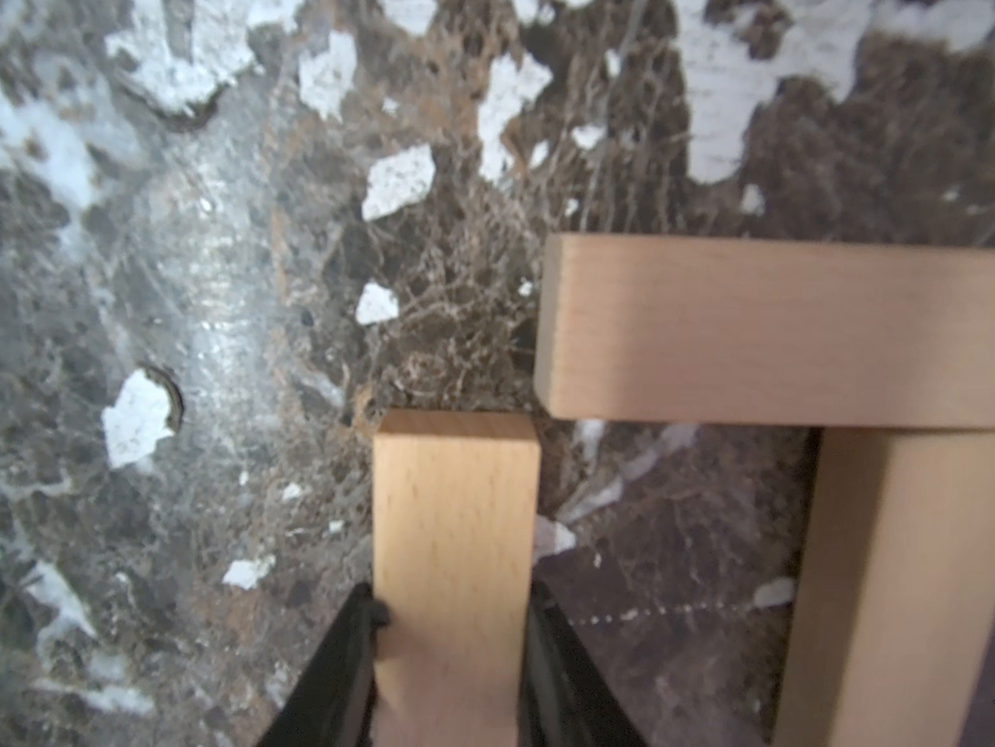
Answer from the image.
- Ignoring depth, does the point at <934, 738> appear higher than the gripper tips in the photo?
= no
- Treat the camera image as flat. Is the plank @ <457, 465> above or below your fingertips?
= above
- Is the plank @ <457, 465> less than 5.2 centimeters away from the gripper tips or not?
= yes
